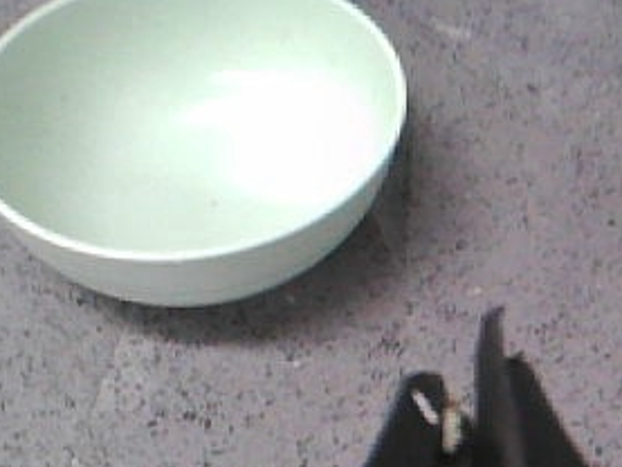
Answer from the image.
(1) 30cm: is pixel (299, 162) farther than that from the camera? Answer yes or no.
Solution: Yes
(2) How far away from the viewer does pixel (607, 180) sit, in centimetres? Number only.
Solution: 39.3
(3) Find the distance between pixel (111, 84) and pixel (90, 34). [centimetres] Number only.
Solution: 1.9
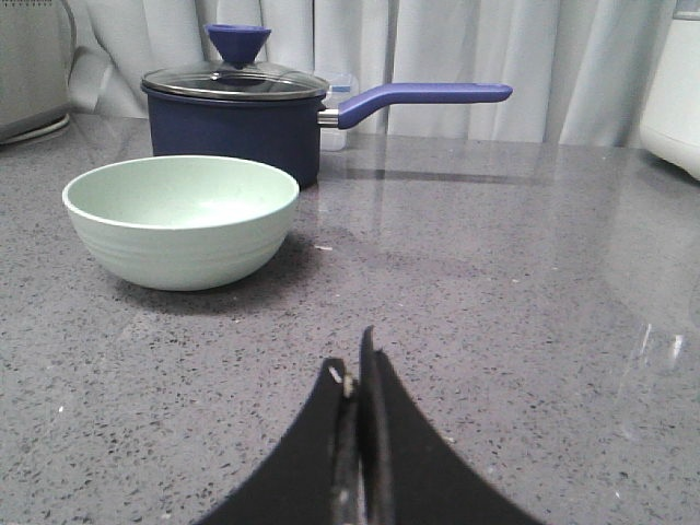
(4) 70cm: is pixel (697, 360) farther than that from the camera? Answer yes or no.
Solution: No
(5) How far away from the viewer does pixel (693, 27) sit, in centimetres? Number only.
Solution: 55.9
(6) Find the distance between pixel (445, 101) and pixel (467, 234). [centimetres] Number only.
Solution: 14.2
